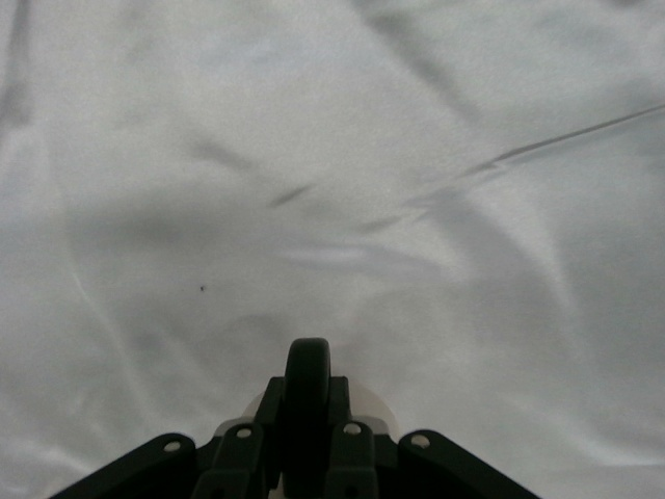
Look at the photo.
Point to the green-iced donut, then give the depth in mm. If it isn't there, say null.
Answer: null
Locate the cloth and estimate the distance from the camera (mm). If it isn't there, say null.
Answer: (333, 156), 209 mm
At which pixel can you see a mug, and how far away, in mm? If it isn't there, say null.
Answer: null
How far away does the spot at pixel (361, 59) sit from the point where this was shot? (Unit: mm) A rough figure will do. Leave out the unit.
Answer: 197
